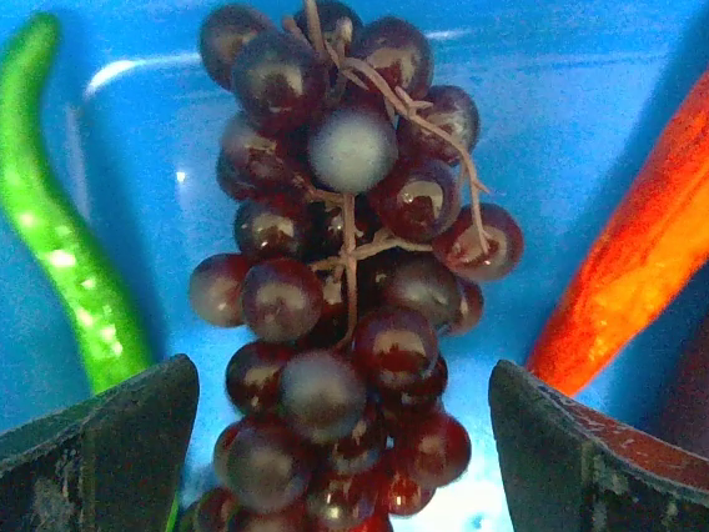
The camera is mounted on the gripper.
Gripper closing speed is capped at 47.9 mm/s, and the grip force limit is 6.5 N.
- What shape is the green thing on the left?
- Long, thin and curved
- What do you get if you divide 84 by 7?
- 12
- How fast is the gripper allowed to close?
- It may close at up to 47.9 mm/s.
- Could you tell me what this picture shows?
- A bunch of dark red grapes lies between a long green chilli-like item and an orange-red tapered one, with two dark gripper fingers reaching in from the bottom.
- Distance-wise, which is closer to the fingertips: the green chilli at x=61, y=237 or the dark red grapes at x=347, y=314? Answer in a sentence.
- Pretty sure it's the dark red grapes.
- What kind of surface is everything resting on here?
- A shiny blue surface
